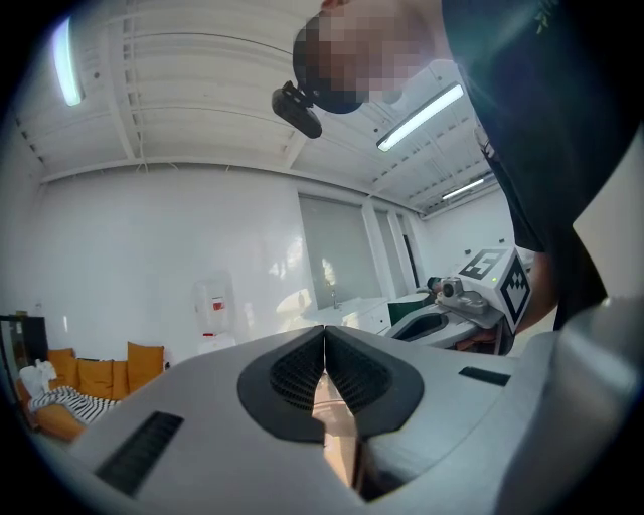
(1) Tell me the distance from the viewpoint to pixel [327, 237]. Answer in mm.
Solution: 2605 mm.
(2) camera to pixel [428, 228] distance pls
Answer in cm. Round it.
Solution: 471 cm.
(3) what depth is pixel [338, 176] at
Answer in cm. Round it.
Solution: 262 cm.
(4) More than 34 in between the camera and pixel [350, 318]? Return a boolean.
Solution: True
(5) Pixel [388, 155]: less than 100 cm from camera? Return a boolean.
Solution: False
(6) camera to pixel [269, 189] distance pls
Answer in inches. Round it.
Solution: 79 in.
